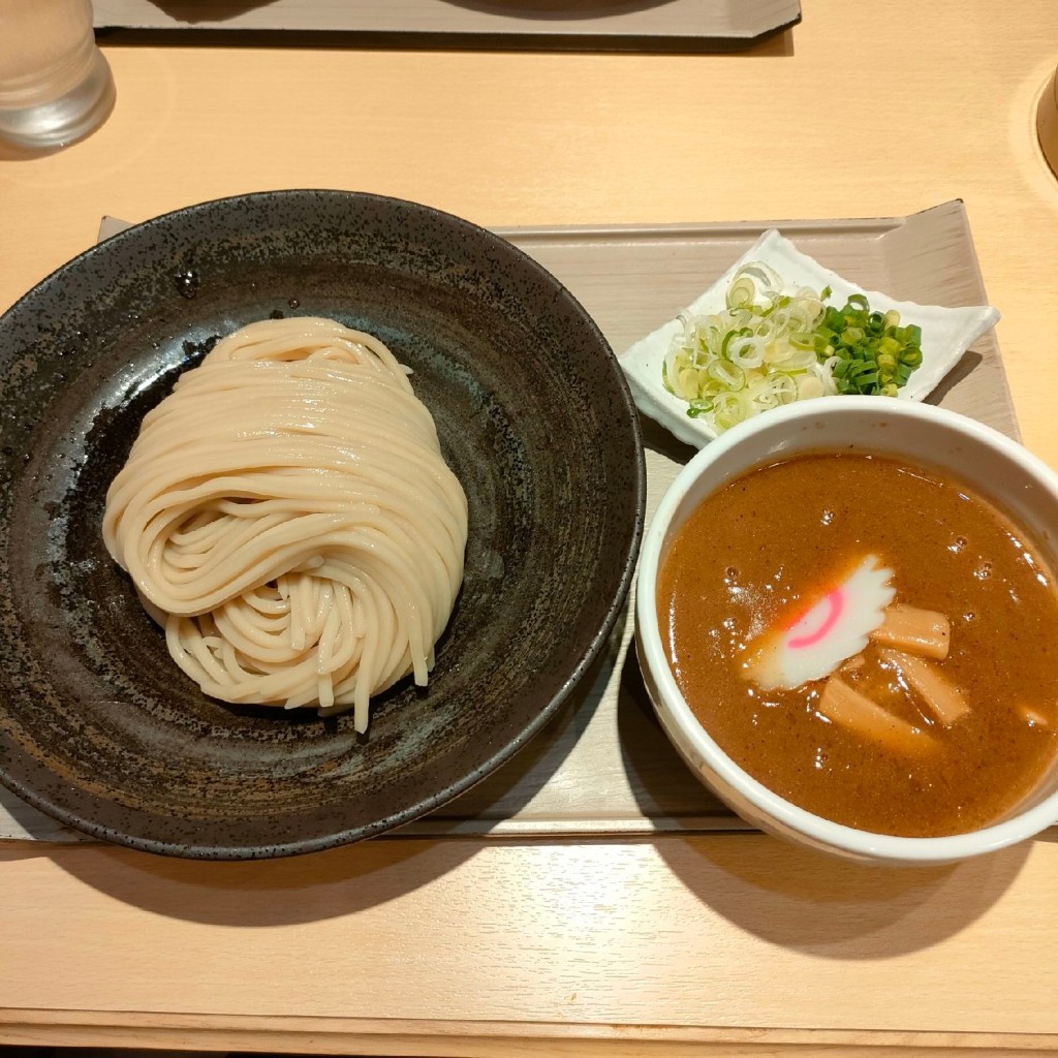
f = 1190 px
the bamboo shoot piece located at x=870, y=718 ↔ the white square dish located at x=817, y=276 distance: 220 millimeters
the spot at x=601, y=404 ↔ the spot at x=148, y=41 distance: 358 millimeters
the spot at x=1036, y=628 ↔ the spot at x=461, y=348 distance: 241 millimeters
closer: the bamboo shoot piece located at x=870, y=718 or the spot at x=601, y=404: The bamboo shoot piece located at x=870, y=718
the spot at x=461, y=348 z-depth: 485 millimeters
